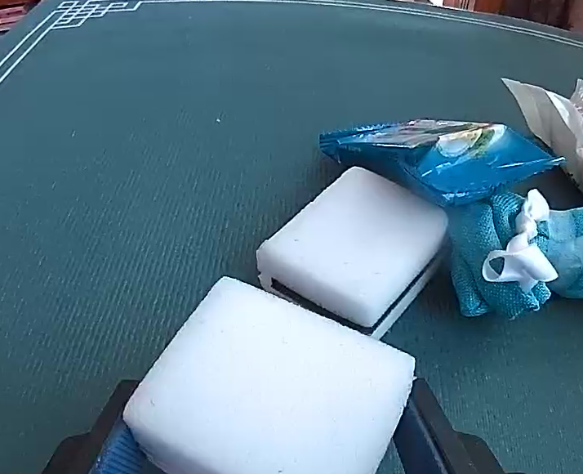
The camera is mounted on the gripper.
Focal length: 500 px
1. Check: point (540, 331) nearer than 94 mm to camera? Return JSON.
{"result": false}
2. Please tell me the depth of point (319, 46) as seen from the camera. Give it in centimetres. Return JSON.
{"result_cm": 34.7}
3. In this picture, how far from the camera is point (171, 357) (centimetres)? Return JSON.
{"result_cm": 10.5}
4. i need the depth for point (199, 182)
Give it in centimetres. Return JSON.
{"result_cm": 22.5}
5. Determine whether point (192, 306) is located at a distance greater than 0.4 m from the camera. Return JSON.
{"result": false}
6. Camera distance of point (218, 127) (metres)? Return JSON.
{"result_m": 0.259}
